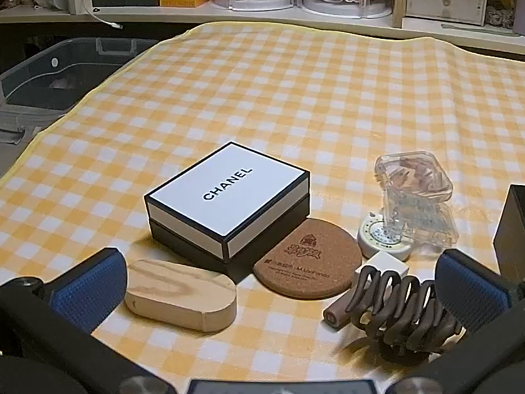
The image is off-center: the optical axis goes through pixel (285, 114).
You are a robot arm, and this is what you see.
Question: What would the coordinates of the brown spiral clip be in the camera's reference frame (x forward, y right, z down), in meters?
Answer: (0.306, 0.082, 0.118)

